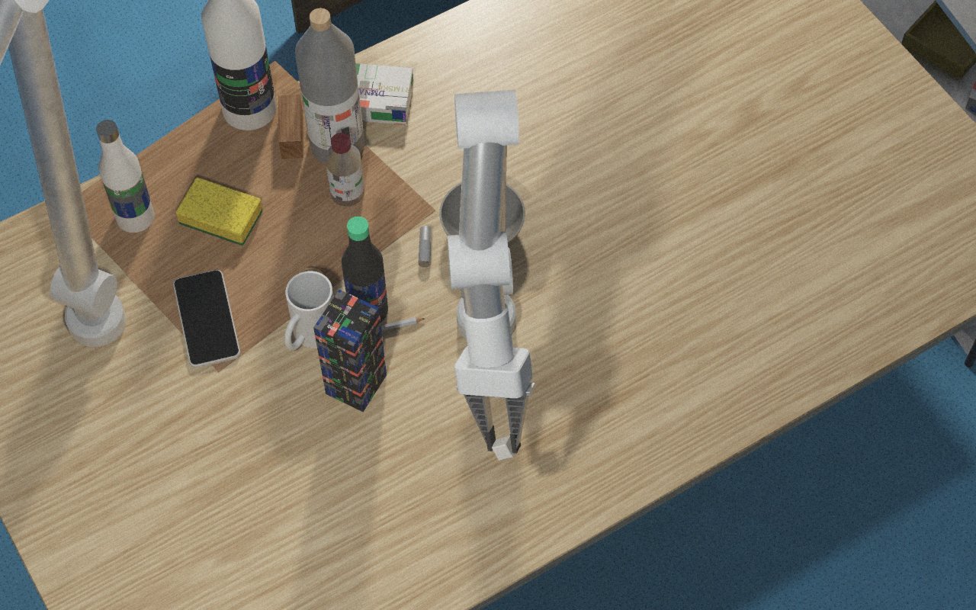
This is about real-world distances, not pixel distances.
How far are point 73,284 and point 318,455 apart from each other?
1.399 ft

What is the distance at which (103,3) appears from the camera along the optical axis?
12.875ft

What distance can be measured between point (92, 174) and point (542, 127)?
4.213 feet

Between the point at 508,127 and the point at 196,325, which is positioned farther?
the point at 196,325

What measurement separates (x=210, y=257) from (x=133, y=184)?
166 millimetres

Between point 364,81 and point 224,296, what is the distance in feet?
1.432

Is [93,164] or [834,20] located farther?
[93,164]

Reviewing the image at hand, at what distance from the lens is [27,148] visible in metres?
3.719

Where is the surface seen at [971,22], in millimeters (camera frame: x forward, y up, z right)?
(2999, 488, 835)

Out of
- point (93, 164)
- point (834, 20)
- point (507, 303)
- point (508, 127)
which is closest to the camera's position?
point (508, 127)

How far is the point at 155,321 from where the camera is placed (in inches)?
102.89

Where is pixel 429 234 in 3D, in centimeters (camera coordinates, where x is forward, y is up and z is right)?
(267.2, 10.9, -9.0)

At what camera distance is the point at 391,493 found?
97.10 inches

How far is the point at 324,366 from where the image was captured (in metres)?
2.468

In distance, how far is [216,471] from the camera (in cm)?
248.6

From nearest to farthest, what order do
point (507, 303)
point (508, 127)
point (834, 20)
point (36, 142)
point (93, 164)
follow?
point (508, 127) → point (36, 142) → point (507, 303) → point (834, 20) → point (93, 164)

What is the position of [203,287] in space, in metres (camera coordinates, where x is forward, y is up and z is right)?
(2.632, 0.026, -0.432)

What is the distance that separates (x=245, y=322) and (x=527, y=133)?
55.4 centimetres

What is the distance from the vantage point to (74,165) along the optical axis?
230.9 centimetres

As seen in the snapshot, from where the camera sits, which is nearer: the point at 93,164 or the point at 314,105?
the point at 314,105

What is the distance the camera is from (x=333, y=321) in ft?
7.818

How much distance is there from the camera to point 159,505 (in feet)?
8.069

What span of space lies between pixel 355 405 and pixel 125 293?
41.0cm
